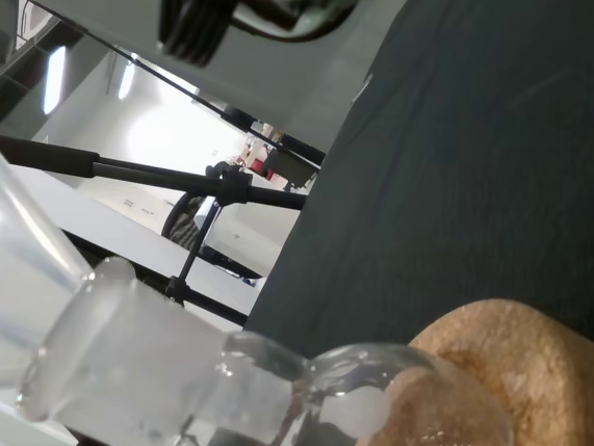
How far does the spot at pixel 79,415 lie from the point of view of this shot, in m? 0.090 m
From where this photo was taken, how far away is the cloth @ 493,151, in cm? 24.0 cm
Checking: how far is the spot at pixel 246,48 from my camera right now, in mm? 1591 mm
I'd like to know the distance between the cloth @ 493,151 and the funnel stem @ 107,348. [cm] 18.7 cm
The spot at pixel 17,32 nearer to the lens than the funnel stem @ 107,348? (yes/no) No
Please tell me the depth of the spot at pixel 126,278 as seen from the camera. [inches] 3.8 in
